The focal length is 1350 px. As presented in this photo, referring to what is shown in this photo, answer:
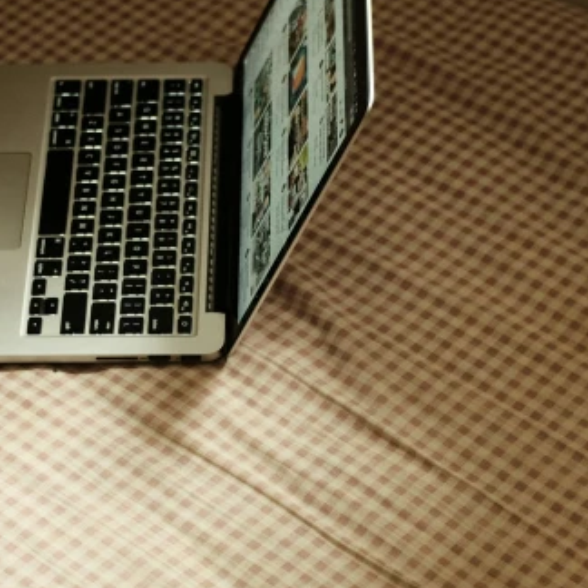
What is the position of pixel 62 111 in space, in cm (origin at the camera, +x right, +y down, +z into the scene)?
(-21, -16, 120)

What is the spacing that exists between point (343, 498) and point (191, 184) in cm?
31

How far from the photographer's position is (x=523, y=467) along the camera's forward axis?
1.02 m

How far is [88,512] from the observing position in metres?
0.98

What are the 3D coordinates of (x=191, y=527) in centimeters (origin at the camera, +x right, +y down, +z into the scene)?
(-7, 17, 97)

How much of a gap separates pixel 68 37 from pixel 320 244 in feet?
1.10

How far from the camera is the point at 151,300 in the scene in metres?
1.07

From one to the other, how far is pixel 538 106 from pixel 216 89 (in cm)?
29

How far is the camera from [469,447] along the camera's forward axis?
40.4 inches

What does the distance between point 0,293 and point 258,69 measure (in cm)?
29

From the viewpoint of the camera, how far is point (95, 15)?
129 cm

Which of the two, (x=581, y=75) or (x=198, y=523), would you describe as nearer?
(x=198, y=523)

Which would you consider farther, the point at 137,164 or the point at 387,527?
the point at 137,164

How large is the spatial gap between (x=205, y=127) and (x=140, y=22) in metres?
0.17

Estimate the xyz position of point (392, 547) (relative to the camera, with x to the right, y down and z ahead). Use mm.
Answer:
(72, 183, 972)

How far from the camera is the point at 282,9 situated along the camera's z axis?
3.76 ft

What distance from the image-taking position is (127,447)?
3.32 ft

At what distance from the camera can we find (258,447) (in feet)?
3.34

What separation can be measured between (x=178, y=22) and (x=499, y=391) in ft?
1.60

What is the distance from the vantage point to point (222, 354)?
1064 mm
